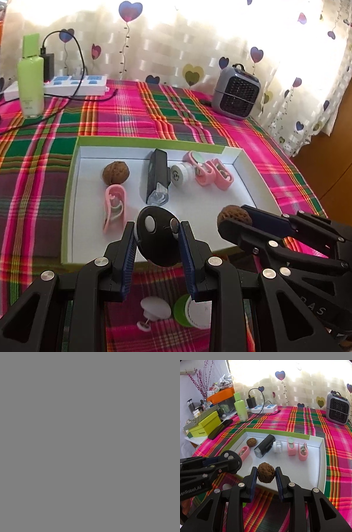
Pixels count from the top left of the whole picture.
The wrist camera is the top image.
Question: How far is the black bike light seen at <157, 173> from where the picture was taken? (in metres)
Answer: about 0.191 metres

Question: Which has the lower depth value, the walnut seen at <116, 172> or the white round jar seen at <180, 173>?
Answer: the walnut

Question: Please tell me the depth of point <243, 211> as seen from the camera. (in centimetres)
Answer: about 14.7 centimetres

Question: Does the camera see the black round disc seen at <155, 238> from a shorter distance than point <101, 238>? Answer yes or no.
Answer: yes

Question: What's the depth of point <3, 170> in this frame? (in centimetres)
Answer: about 15.2 centimetres

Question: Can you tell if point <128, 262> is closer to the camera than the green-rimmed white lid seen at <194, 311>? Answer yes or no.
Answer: yes

